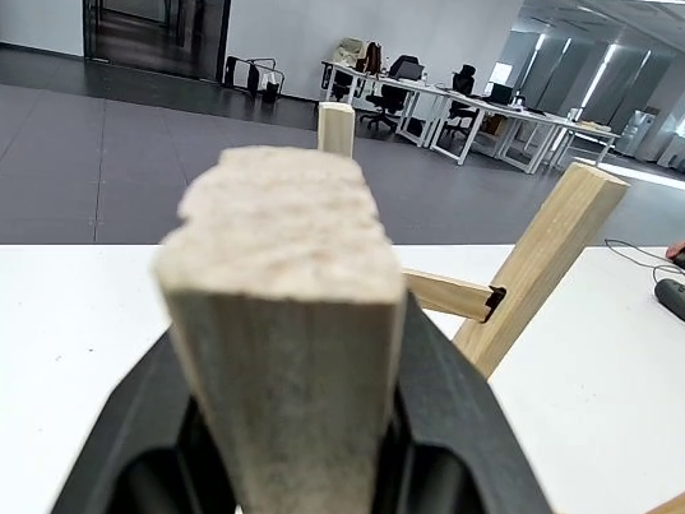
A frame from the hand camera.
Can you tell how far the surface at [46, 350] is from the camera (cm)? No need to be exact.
around 30 centimetres
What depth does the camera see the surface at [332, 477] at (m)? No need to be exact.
around 0.06 metres
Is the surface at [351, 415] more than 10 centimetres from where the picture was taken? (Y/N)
N
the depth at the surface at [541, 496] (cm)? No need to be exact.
around 5 centimetres
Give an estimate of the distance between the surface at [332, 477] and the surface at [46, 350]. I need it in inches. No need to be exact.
around 13 inches
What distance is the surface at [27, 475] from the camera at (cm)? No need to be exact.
around 22 centimetres
